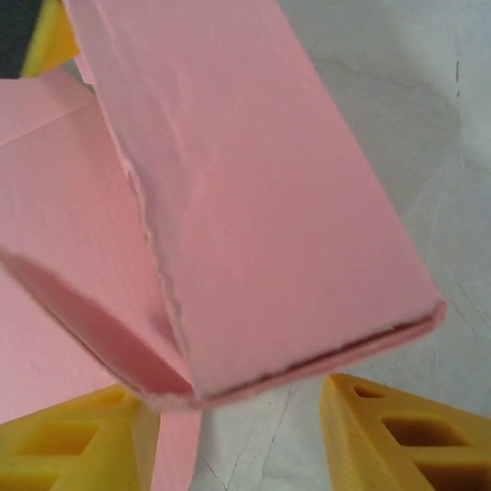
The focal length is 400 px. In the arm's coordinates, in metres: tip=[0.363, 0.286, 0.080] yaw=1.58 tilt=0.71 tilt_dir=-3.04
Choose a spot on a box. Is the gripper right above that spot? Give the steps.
Box: at (247, 205)
Where the gripper would land: (238, 398)
Error right in the picture ≈ 0.004 m
Error up in the picture ≈ 0.035 m
Picture right, in the arm's axes = (cos(yaw), sin(yaw)) = (cos(1.58), sin(1.58)) = (-0.009, 1.000)
Picture up, in the arm's axes = (-sin(yaw), cos(yaw)) = (-1.000, -0.009)
Move = error right * picture right + error up * picture up = 0.004 * (-0.009, 1.000) + 0.035 * (-1.000, -0.009) = (-0.035, 0.004) m
Target = tip + move = (0.363, 0.286) + (-0.035, 0.004) = (0.328, 0.290) m
Distance to move = sqrt((-0.035)^2 + 0.004^2) = 0.035 m
Lined up (within 0.02 m)? 0.035 >= 0.02, so no
